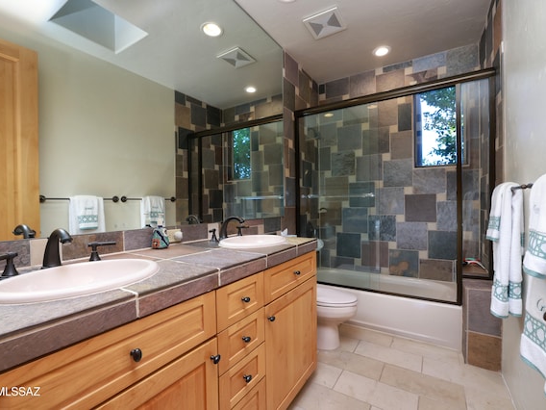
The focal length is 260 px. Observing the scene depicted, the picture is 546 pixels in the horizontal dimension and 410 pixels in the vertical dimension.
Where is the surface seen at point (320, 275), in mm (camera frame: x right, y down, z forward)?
(495, 740, 2778)

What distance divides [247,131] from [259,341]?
1.51 m

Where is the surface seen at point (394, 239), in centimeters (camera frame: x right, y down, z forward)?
(129, 36, 285)

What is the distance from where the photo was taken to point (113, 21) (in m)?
1.22

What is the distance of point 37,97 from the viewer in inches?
39.6

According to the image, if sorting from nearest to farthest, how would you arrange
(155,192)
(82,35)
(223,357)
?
(223,357) → (82,35) → (155,192)

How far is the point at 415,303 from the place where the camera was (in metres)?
2.18

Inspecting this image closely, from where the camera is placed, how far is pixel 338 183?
2.88 m

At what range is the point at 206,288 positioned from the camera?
0.87 metres

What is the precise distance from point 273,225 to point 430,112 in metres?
1.94

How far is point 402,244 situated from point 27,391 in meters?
2.96

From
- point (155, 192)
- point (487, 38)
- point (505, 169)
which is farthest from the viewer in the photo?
point (487, 38)

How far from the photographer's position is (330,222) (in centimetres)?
292

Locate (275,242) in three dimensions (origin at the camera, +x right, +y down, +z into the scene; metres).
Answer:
(0.01, 0.22, 1.60)

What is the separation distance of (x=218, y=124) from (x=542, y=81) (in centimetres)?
167

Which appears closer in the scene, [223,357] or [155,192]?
[223,357]

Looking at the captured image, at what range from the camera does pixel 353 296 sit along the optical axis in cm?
210

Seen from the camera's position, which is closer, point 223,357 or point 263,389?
point 223,357

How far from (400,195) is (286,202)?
4.12 ft

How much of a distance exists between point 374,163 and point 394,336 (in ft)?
5.40

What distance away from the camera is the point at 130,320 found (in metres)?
0.65

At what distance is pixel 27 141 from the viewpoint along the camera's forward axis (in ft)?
3.18

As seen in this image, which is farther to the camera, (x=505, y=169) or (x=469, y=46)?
(x=469, y=46)
